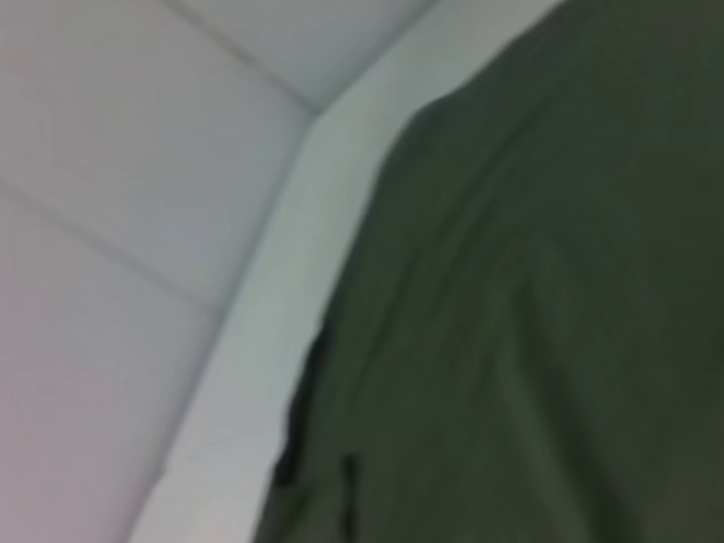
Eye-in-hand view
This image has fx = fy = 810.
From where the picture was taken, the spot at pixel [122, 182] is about 106 cm away.
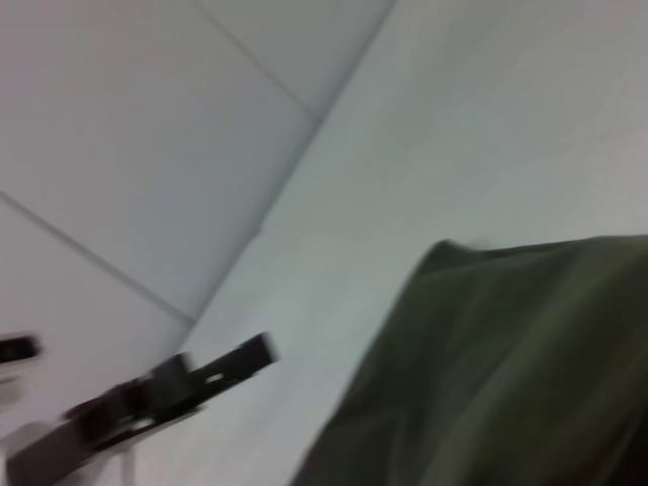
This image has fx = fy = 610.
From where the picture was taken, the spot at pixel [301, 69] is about 101 cm away.
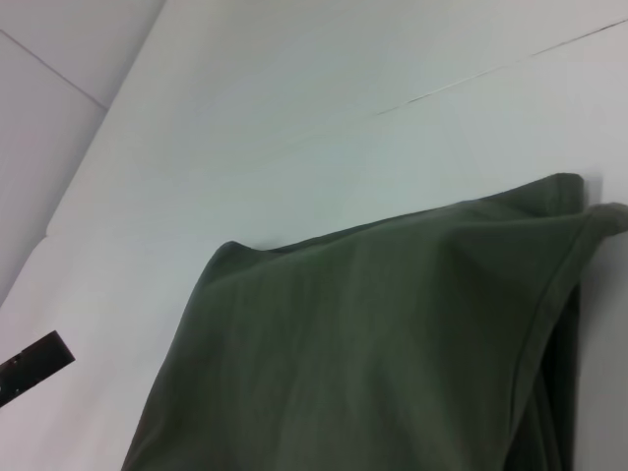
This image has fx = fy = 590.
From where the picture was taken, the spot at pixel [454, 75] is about 38 cm away.
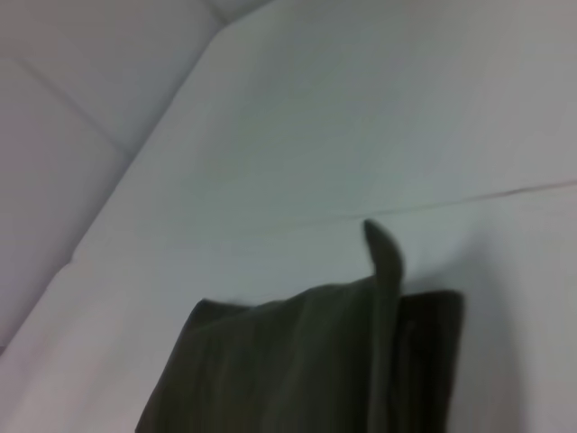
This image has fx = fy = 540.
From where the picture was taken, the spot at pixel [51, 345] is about 70 cm away.
